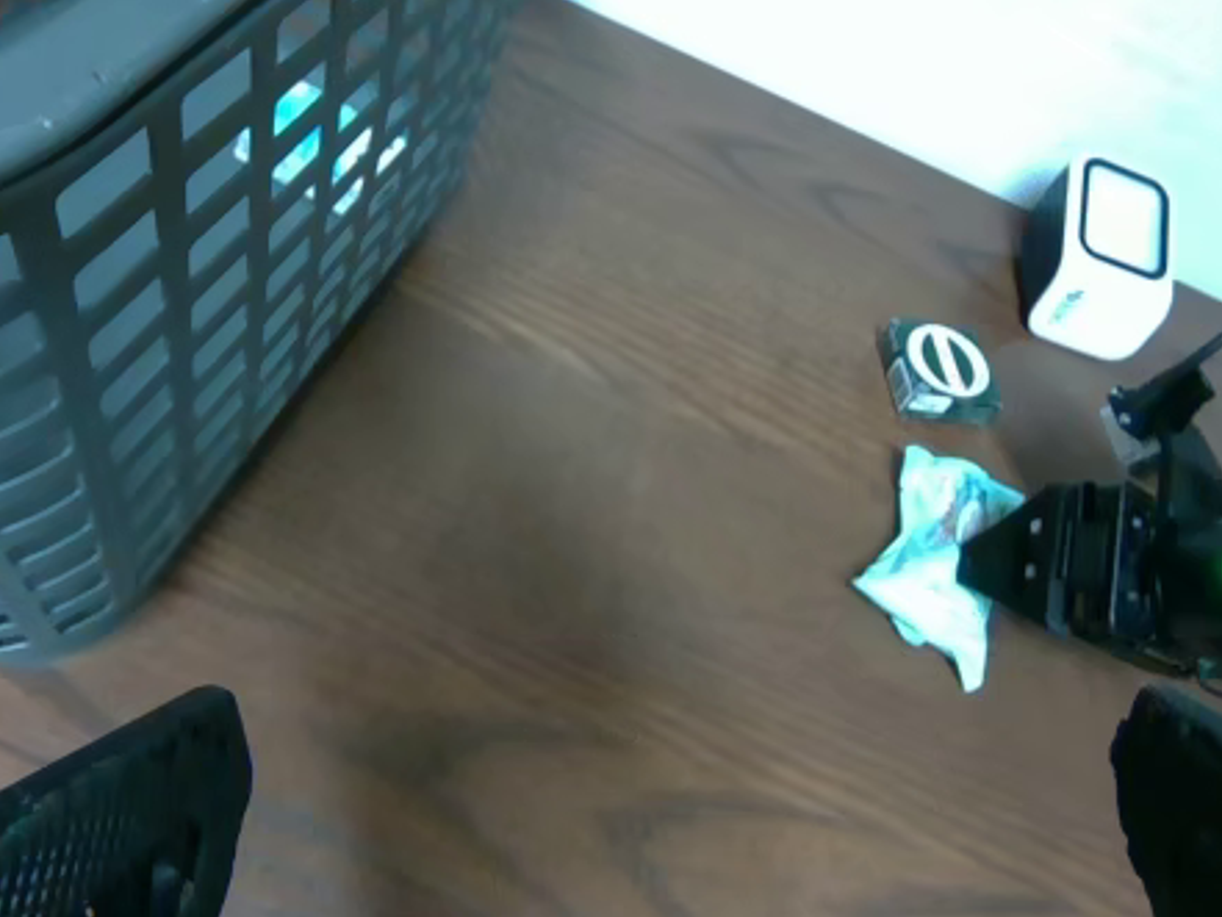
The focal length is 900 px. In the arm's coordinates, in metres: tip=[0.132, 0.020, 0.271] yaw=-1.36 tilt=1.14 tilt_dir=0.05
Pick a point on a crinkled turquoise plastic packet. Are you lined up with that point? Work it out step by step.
Crinkled turquoise plastic packet: pixel (954, 497)
Spot straight below the gripper: below the picture
Error right in the picture ≈ 0.244 m
Error up in the picture ≈ 0.235 m
Picture right, in the arm's axes = (cos(yaw), sin(yaw)) = (cos(-1.36), sin(-1.36)) = (0.209, -0.978)
Picture up, in the arm's axes = (-sin(yaw), cos(yaw)) = (0.978, 0.209)
Move = error right × picture right + error up × picture up = 0.244 × (0.209, -0.978) + 0.235 × (0.978, 0.209) = (0.281, -0.190) m
Target = tip + move = (0.132, 0.020) + (0.281, -0.190) = (0.413, -0.170) m
Length of the move = √(0.281² + (-0.190)²) = 0.339 m
Lined up (within 0.02 m)? 0.339 ≥ 0.02, so no
